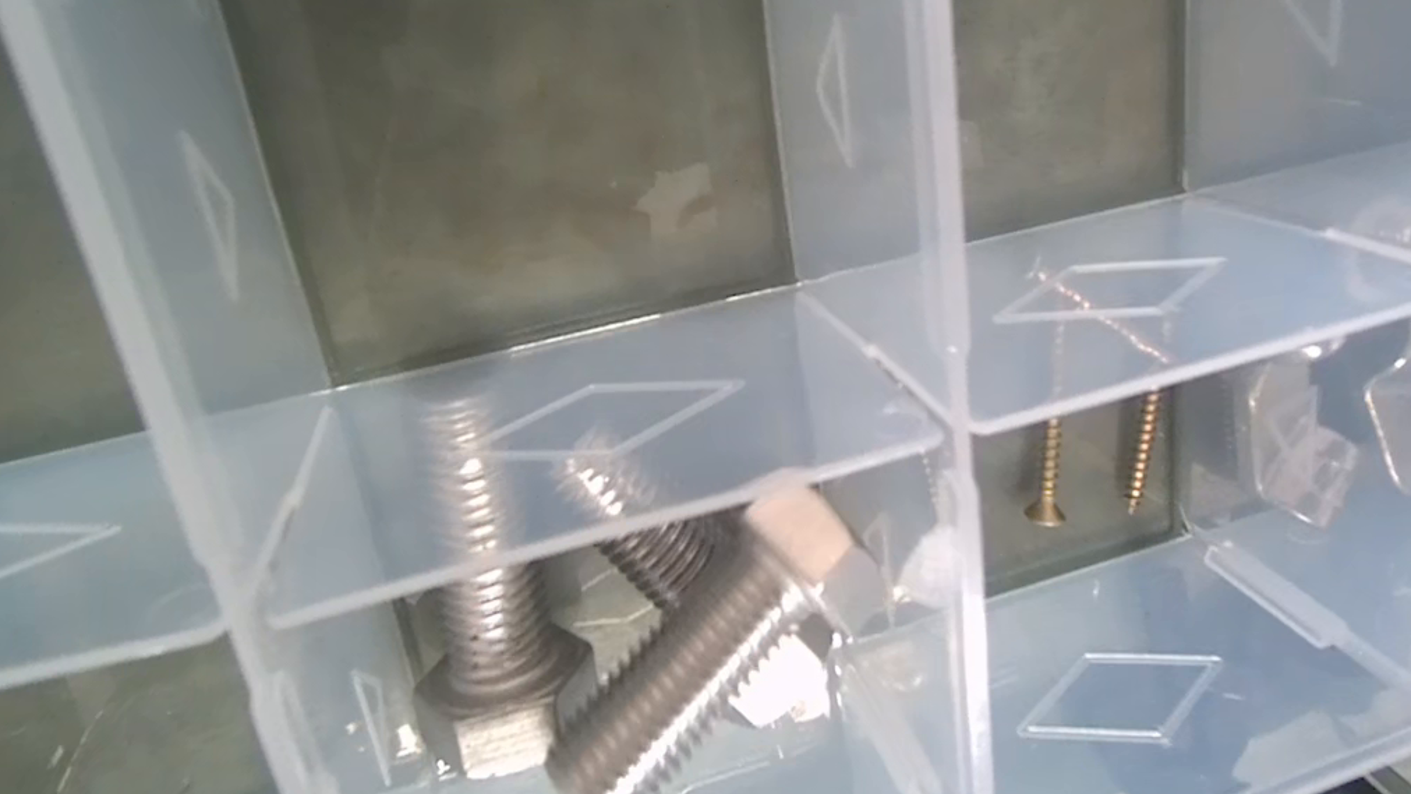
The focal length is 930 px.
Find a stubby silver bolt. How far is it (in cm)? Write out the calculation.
Position in the image: (807, 575)
Edge pixels: (552, 780), (848, 532)
Apparent span = sqrt((848 - 552)**2 + (780 - 532)**2) = 386 px
Real span ~ 5.4 cm
Distance from the camera = focal length * real span / apparent span = 930 * 5.4 / 386 = 13.0 cm
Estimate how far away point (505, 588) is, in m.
0.133
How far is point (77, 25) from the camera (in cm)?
7.4
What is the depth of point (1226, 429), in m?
0.168
